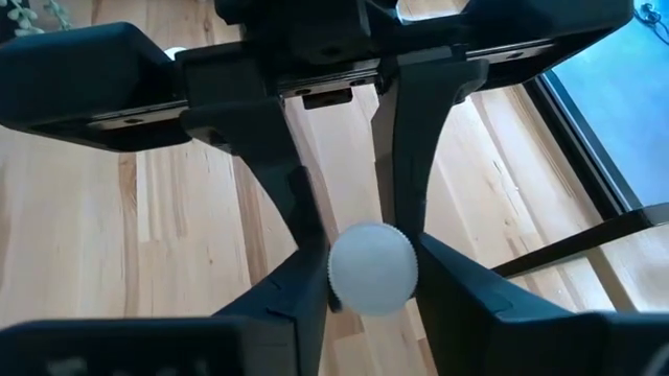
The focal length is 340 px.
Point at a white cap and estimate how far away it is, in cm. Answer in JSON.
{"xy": [372, 264], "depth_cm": 9.3}
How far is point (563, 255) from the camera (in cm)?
22.4
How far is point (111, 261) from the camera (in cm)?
28.0
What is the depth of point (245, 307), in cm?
6.1
